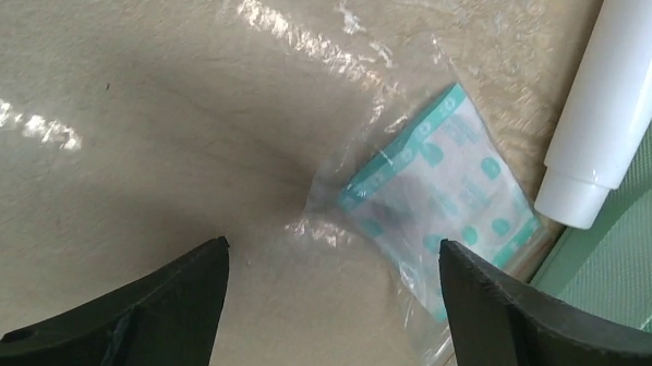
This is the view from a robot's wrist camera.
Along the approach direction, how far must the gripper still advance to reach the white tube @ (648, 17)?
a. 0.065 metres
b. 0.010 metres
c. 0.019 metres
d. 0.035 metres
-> a.
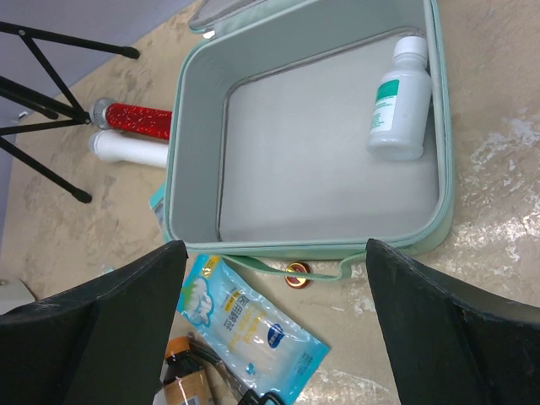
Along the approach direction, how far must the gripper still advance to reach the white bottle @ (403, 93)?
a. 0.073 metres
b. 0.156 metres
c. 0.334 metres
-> b.
